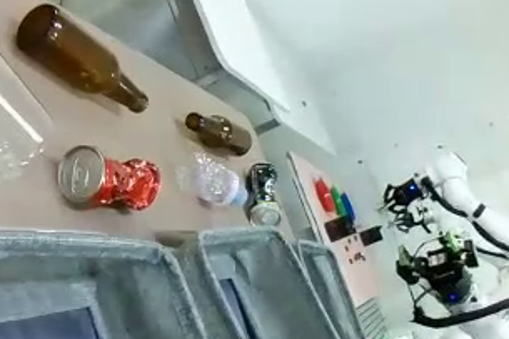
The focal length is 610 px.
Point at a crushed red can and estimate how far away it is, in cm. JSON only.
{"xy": [92, 179], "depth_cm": 53.0}
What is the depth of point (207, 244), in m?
0.63
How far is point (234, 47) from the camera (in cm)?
145.0
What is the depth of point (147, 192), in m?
0.61
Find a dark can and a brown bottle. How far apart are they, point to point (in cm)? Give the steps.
Dark can: at (262, 177), depth ~ 106.0 cm
Brown bottle: at (47, 35), depth ~ 54.7 cm
Offset across the image ~ 26.6 cm
Depth offset = 106.0 - 54.7 = 51.3 cm
Distance = sqrt(offset across the image**2 + depth offset**2) = sqrt(26.6**2 + 51.3**2) = 57.8 cm
